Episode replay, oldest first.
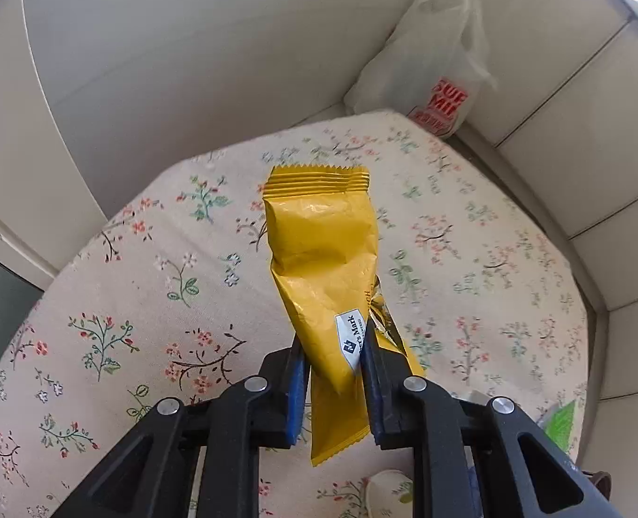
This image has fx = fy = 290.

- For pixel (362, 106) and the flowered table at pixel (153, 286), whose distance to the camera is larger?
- pixel (362, 106)
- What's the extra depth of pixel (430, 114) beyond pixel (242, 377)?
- 410 mm
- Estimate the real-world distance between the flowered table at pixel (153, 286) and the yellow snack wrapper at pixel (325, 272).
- 134 mm
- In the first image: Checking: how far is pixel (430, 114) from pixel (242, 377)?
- 656 mm
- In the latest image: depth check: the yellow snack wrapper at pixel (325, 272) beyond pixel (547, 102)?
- no
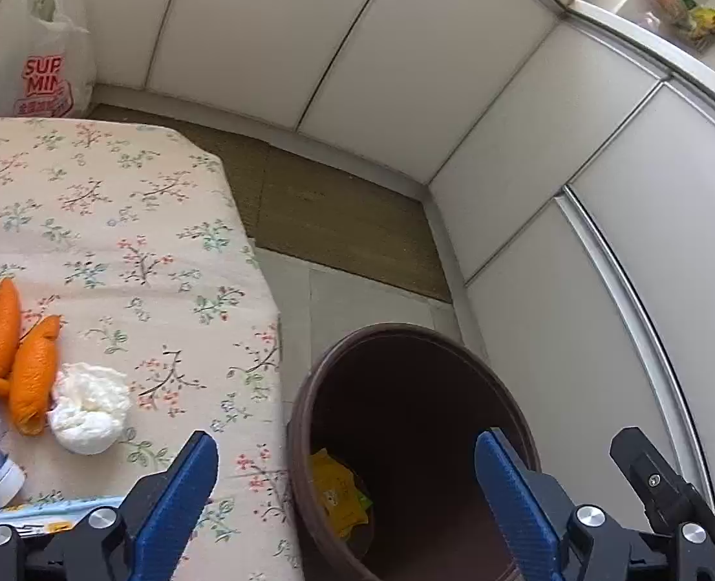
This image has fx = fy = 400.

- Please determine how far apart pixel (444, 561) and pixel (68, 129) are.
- 664 mm
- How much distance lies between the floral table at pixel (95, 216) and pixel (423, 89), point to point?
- 825 mm
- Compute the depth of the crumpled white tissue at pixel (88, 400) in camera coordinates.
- 199 mm
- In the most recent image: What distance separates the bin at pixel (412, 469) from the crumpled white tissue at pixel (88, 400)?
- 406 mm
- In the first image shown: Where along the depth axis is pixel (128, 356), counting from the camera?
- 147 mm
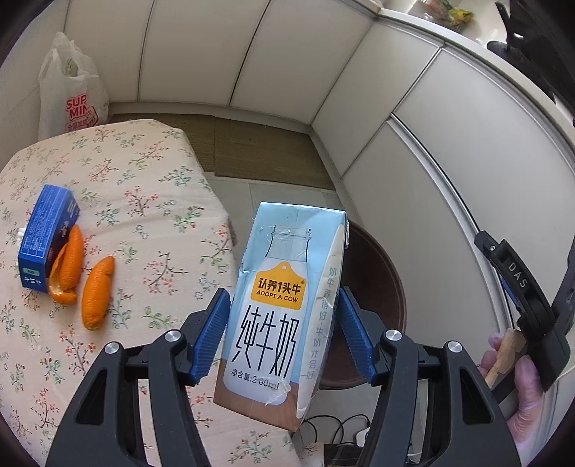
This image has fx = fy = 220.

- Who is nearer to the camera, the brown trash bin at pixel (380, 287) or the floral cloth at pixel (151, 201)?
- the floral cloth
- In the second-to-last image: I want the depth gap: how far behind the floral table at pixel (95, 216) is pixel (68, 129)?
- 47 mm
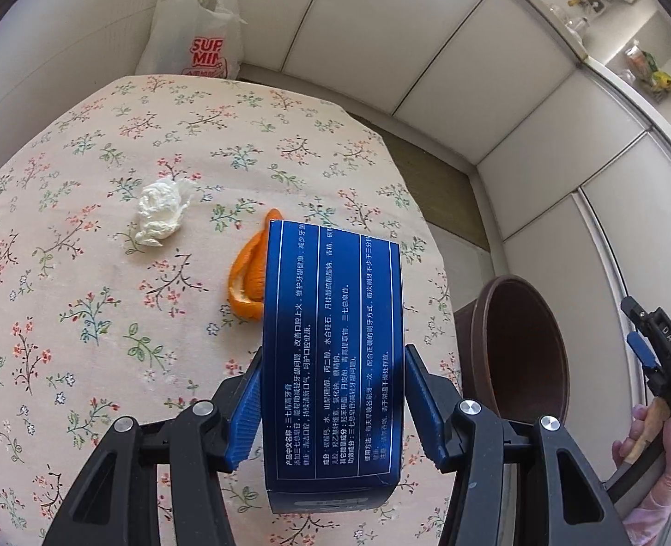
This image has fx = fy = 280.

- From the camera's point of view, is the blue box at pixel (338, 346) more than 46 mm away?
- yes
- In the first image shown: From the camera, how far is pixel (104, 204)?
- 298 mm
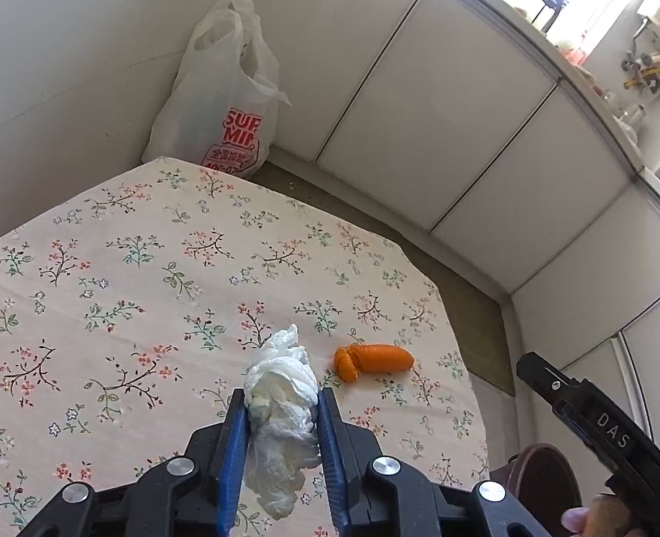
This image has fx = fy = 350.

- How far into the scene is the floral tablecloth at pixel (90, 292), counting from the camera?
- 253 mm
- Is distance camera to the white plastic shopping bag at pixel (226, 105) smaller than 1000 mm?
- yes
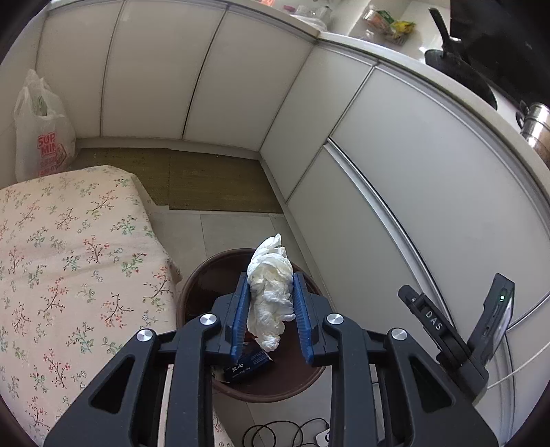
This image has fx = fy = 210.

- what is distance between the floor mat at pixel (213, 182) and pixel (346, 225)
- 594 mm
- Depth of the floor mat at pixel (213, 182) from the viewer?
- 893 mm
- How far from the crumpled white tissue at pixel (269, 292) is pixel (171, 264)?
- 318 mm
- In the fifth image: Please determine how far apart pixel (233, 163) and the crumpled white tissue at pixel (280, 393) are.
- 767 mm
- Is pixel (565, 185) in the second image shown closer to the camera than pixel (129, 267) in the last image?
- no
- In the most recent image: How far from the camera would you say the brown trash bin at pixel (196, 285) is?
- 306 mm
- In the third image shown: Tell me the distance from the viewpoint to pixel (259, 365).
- 87 mm
